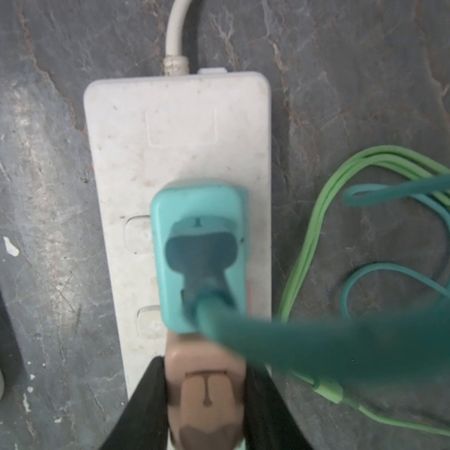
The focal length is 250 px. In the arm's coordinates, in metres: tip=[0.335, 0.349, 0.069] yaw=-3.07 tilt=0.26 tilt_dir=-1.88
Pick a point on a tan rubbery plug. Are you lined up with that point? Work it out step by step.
Tan rubbery plug: pixel (204, 405)
Spot straight below the gripper: (200, 366)
Gap right in the picture ≈ -0.001 m
Gap up in the picture ≈ 0.008 m (as if seen from straight overhead; perspective puts the point's pixel below the landing spot)
Picture right, in the arm's axes = (cos(yaw), sin(yaw)) = (cos(-3.07), sin(-3.07)) = (-0.997, -0.072)
Picture up, in the arm's axes = (-sin(yaw), cos(yaw)) = (0.072, -0.997)
Move = gap right · picture right + gap up · picture up = -0.001 · (-0.997, -0.072) + 0.008 · (0.072, -0.997) = (0.002, -0.008) m
Target = tip + move = (0.335, 0.349) + (0.002, -0.008) = (0.337, 0.341) m
Length of the move = √(0.002² + (-0.008)²) = 0.008 m
Lined up (within 0.02 m)? 0.008 < 0.02, so yes
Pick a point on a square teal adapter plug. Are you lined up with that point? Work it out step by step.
Square teal adapter plug: pixel (198, 218)
Spot straight below the gripper: (200, 366)
Gap right in the picture ≈ -0.002 m
Gap up in the picture ≈ 0.056 m
Picture right, in the arm's axes = (cos(yaw), sin(yaw)) = (cos(-3.07), sin(-3.07)) = (-0.997, -0.072)
Picture up, in the arm's axes = (-sin(yaw), cos(yaw)) = (0.072, -0.997)
Move = gap right · picture right + gap up · picture up = -0.002 · (-0.997, -0.072) + 0.056 · (0.072, -0.997) = (0.006, -0.056) m
Target = tip + move = (0.335, 0.349) + (0.006, -0.056) = (0.341, 0.293) m
Length of the move = √(0.006² + (-0.056)²) = 0.056 m
Lined up (within 0.02 m)? 0.056 ≥ 0.02, so no
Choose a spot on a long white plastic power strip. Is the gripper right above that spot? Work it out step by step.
Long white plastic power strip: pixel (178, 128)
Spot straight below the gripper: (200, 366)
Gap right in the picture ≈ -0.006 m
Gap up in the picture ≈ 0.083 m
Picture right, in the arm's axes = (cos(yaw), sin(yaw)) = (cos(-3.07), sin(-3.07)) = (-0.997, -0.072)
Picture up, in the arm's axes = (-sin(yaw), cos(yaw)) = (0.072, -0.997)
Move = gap right · picture right + gap up · picture up = -0.006 · (-0.997, -0.072) + 0.083 · (0.072, -0.997) = (0.012, -0.082) m
Target = tip + move = (0.335, 0.349) + (0.012, -0.082) = (0.347, 0.267) m
Length of the move = √(0.012² + (-0.082)²) = 0.083 m
Lined up (within 0.02 m)? 0.083 ≥ 0.02, so no
